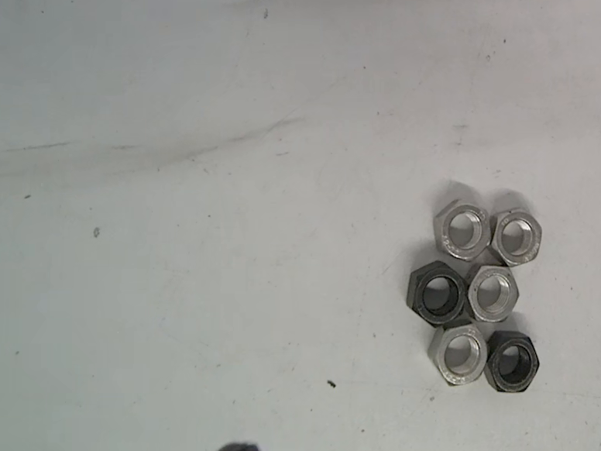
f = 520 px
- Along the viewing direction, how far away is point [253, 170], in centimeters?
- I'd estimate 22.8 centimeters.
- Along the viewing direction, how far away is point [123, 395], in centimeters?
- I'd estimate 22.9 centimeters.
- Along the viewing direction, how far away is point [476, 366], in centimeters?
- I'd estimate 22.4 centimeters.
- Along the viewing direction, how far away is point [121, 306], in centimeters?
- I'd estimate 22.8 centimeters.
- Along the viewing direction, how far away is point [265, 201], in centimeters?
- I'd estimate 22.9 centimeters.
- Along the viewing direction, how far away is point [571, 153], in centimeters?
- I'd estimate 23.4 centimeters.
